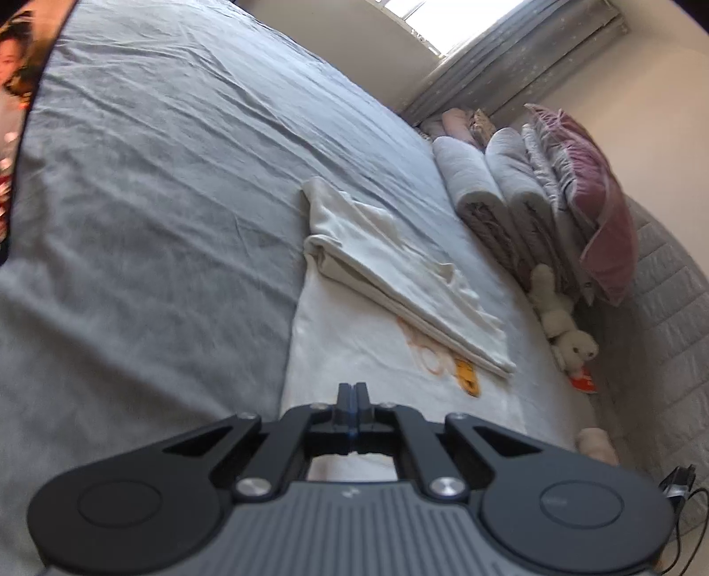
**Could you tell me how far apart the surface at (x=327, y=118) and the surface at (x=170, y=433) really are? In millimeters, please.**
around 649 millimeters

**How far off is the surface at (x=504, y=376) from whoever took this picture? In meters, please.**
around 0.426 meters

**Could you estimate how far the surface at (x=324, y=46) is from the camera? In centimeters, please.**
around 177.0 centimeters

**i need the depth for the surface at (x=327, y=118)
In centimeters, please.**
around 59.7 centimeters

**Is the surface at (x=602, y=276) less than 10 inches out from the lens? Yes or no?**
no

